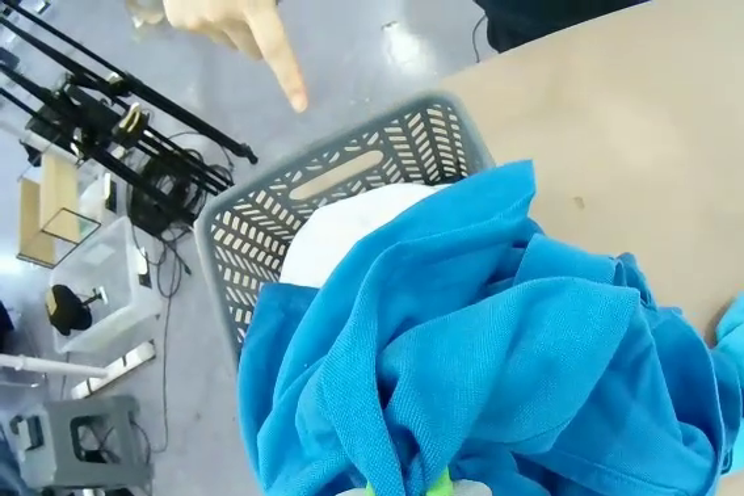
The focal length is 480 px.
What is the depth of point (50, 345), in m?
1.731
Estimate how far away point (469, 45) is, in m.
1.439
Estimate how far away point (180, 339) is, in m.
1.513
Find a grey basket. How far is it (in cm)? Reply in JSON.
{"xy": [427, 141], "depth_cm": 36.5}
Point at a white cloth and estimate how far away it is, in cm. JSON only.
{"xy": [336, 226], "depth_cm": 39.2}
